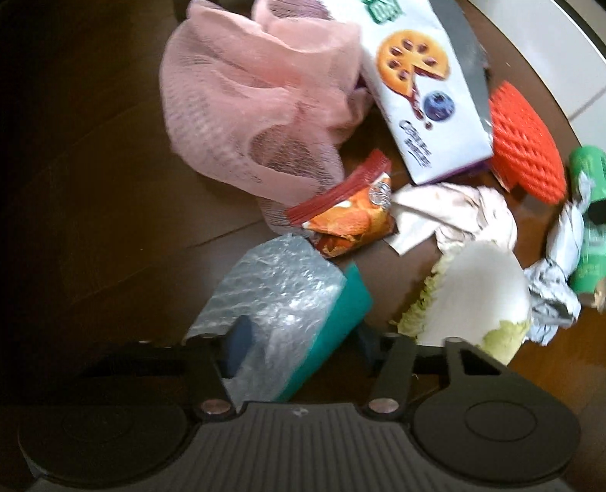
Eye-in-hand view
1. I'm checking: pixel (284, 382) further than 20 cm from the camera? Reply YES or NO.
NO
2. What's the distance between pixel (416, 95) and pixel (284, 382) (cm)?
It comes to 15.1 cm.
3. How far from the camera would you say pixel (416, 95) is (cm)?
It's roughly 12.3 cm from the lens.
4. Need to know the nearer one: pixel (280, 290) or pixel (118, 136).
Closer: pixel (280, 290)
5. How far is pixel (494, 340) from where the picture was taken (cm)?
It's roughly 13.4 cm from the lens.
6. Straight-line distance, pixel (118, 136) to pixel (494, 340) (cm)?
31.0 cm
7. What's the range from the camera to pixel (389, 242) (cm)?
Looks like 16.4 cm.
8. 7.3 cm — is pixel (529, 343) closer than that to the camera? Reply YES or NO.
NO
